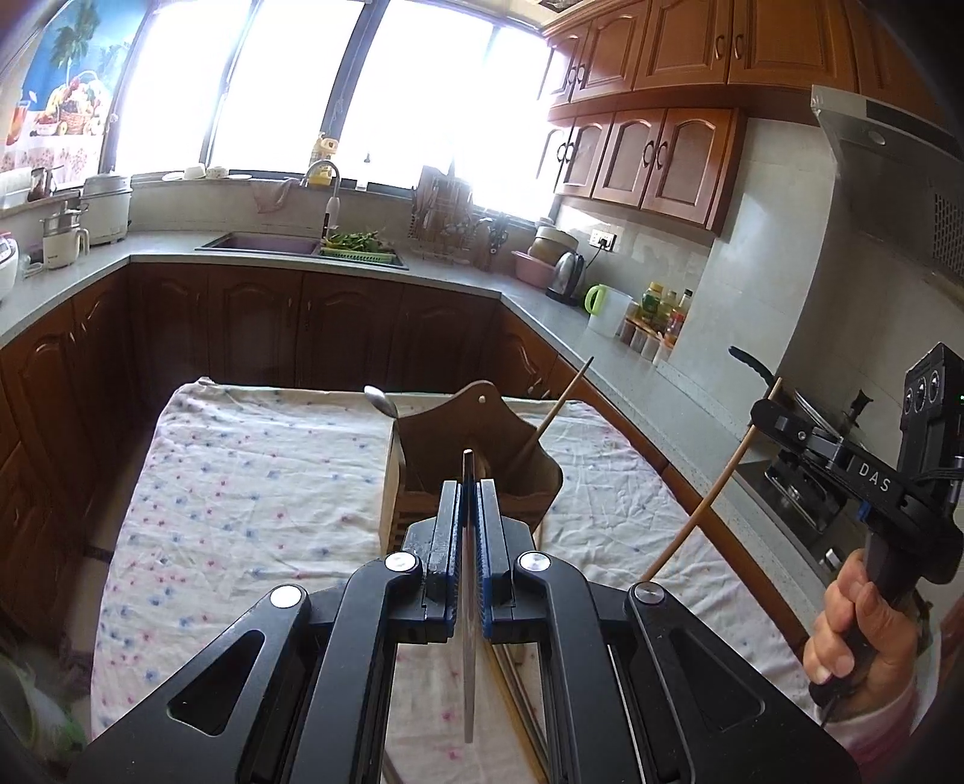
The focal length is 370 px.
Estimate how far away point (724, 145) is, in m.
0.667
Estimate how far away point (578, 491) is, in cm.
51.8
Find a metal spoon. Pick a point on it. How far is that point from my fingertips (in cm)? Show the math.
Where the fingertips would meet: pixel (463, 493), depth: about 13.1 cm
Metal spoon: pixel (383, 401), depth: about 30.1 cm
Forward = object depth - fingertip depth = 30.1 - 13.1 = 17.0 cm
Right of the fingertips: about -6.6 cm
Down from the fingertips: about -3.0 cm
Distance = sqrt(forward^2 + right^2 + down^2) = sqrt(17.0^2 + (-6.6)^2 + (-3.0)^2) = 18.5 cm
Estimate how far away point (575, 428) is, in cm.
67.5
